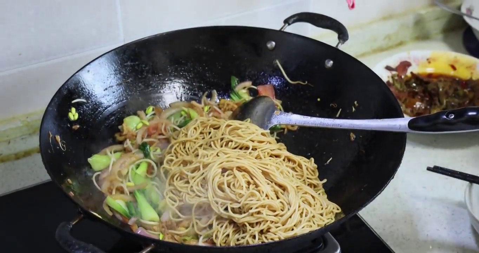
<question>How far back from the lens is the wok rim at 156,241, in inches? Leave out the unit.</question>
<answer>21.9</answer>
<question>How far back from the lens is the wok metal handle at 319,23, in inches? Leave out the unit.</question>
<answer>30.2</answer>
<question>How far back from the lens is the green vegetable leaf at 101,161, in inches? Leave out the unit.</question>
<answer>27.7</answer>
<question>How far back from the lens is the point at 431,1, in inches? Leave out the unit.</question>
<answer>38.9</answer>
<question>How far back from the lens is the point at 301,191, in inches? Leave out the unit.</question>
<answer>26.9</answer>
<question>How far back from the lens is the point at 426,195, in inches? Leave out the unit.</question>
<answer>29.7</answer>
